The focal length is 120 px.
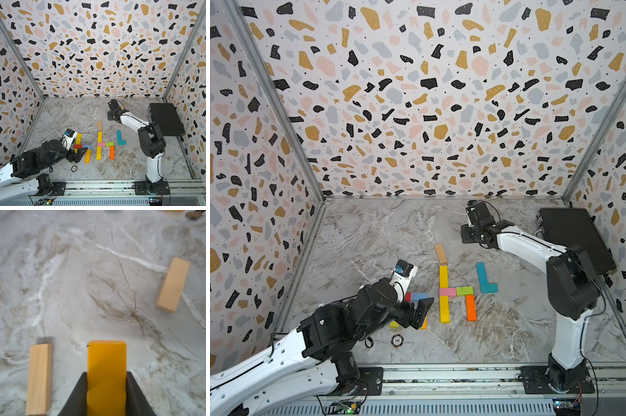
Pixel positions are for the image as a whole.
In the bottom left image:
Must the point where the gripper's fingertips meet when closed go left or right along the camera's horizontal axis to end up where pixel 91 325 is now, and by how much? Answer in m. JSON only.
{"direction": "left", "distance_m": 0.023}

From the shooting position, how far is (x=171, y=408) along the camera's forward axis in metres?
0.162

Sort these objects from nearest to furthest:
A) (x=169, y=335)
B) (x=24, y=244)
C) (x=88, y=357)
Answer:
1. (x=88, y=357)
2. (x=169, y=335)
3. (x=24, y=244)

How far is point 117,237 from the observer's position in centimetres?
23.2

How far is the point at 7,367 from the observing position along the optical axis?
0.644 feet

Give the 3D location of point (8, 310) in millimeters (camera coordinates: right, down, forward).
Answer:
(-173, -4, 219)

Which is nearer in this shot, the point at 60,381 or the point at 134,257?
the point at 60,381

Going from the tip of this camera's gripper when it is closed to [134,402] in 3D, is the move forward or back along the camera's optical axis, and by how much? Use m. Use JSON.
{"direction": "back", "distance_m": 0.030}

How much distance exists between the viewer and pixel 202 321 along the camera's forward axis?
0.182 m

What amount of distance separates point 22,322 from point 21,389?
0.329ft

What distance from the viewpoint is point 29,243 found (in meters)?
0.248

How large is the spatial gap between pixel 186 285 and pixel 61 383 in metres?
0.258

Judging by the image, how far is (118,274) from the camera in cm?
21.4

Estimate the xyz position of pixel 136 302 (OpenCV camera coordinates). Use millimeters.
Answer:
(59, -17, 199)

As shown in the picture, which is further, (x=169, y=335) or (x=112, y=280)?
(x=112, y=280)

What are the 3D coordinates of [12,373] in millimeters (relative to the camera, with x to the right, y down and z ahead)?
(-147, 92, 194)

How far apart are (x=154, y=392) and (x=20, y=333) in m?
0.236

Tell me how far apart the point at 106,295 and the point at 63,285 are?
0.084 metres

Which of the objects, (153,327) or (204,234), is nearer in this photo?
(153,327)

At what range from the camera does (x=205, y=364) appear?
0.169 metres

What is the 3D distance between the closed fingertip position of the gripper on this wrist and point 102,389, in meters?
0.014

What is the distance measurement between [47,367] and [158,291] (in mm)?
213

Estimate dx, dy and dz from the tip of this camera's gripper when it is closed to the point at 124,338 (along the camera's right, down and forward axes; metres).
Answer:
(0.032, -0.010, 0.093)

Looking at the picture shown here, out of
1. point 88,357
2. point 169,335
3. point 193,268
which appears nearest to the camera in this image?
point 88,357

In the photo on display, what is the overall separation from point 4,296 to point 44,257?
104 mm

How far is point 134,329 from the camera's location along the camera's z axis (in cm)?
19.0

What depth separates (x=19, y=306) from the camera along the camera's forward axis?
21.8cm
